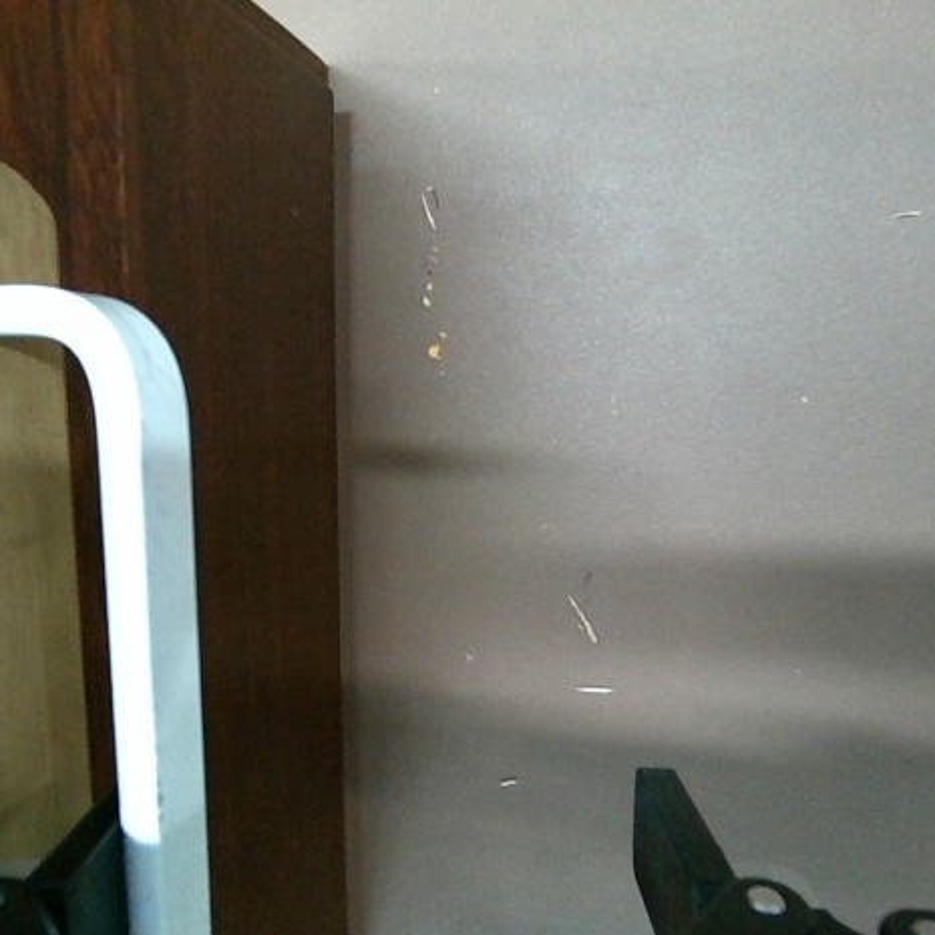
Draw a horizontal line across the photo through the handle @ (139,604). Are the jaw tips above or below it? Below.
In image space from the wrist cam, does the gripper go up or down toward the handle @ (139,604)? Up.
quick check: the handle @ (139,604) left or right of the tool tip Left.
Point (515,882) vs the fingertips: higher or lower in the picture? Lower.
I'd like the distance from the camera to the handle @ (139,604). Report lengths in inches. 4.6 inches.
